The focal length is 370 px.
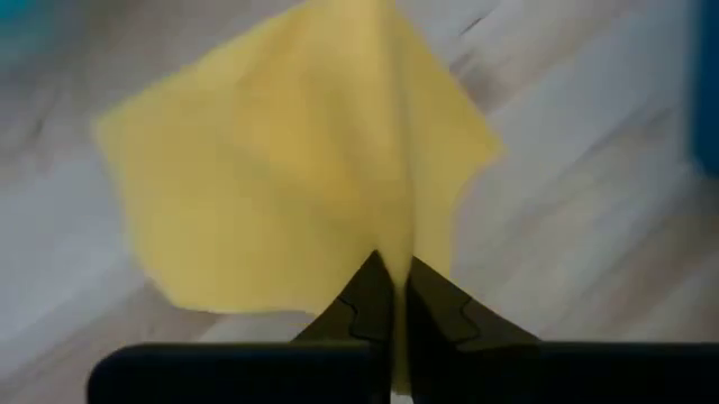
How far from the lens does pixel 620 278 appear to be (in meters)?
0.179

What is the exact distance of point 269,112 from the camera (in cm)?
15.4

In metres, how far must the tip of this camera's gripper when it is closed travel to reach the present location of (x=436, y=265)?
0.059

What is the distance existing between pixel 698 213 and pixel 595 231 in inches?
2.42

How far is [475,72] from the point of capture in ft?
0.562

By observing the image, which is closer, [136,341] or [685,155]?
[136,341]

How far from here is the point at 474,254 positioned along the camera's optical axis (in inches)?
6.58

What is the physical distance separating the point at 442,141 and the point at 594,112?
8.3cm

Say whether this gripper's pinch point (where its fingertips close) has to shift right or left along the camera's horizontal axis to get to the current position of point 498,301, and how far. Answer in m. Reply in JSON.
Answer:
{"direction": "right", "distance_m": 0.053}

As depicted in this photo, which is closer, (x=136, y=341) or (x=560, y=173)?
(x=136, y=341)

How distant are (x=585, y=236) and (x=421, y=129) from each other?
0.318ft

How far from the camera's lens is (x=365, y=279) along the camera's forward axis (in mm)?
82

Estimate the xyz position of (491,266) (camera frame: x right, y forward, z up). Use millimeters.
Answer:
(60, 168, -28)

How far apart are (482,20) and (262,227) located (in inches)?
5.55

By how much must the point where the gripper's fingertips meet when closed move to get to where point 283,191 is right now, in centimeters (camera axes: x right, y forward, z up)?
(-4.3, 4.3, 2.5)

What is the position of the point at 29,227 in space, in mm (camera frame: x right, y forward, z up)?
(-128, 139, -8)

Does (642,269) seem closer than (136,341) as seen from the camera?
No

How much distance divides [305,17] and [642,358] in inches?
6.43

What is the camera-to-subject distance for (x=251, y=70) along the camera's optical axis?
153mm

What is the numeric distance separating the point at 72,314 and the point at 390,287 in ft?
0.445

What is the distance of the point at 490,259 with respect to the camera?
0.168 metres

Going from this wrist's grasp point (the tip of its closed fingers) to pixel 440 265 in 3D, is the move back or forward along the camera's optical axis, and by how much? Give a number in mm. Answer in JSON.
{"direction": "forward", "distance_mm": 55}

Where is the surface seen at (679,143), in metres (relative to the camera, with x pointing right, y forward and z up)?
(0.165, 0.188, 0.033)

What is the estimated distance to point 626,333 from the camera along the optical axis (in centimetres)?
17.8

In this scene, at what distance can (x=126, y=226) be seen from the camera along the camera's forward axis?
0.144 m
